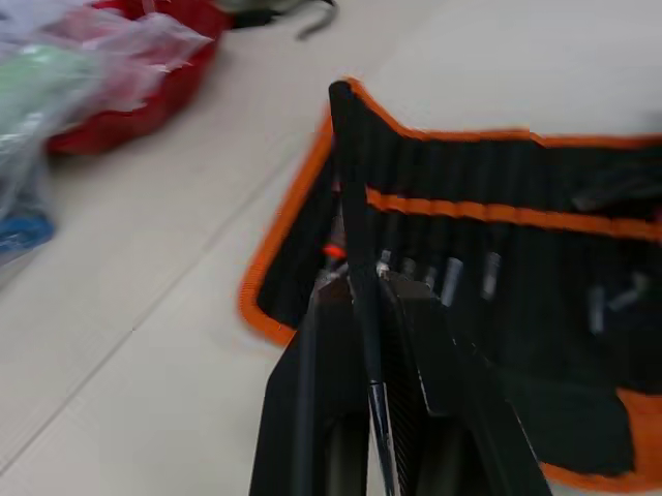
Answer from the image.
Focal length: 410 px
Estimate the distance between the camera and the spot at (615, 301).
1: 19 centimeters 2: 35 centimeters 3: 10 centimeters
1
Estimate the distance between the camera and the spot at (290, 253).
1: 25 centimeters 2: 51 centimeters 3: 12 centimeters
1
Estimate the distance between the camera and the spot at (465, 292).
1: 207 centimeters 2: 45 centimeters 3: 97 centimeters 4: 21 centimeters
4
